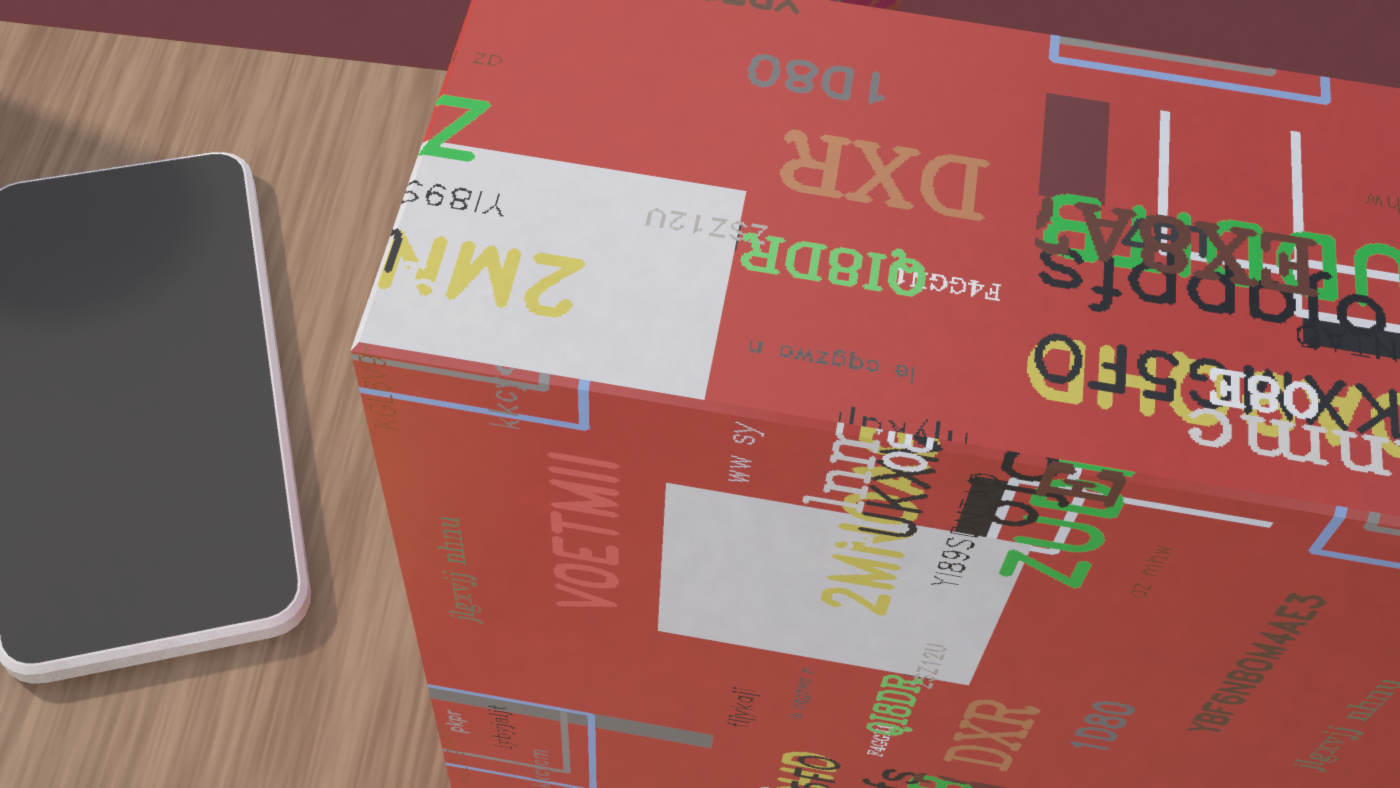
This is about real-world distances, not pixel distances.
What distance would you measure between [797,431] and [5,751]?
0.27m

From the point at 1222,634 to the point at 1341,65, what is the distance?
134.2 centimetres

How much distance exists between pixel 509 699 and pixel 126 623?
0.16 m

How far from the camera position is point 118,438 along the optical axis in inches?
16.07

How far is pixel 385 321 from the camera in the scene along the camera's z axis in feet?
0.59

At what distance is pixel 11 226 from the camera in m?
0.44

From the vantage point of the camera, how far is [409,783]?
1.225 ft

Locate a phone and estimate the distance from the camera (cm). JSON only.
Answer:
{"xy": [141, 422], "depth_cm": 41.1}

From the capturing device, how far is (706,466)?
0.19m

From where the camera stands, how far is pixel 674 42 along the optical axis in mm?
205

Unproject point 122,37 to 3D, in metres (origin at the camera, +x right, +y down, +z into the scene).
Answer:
(-0.169, -0.104, 0.491)

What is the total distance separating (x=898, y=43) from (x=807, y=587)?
0.07m

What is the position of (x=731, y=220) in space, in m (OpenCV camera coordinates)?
(0.004, -0.020, 0.191)

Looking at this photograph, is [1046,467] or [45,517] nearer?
[1046,467]

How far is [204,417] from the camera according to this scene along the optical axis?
0.41m

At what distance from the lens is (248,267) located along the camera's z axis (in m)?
0.44

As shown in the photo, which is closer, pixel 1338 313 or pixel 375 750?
pixel 1338 313

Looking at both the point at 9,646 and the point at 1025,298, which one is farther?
the point at 9,646
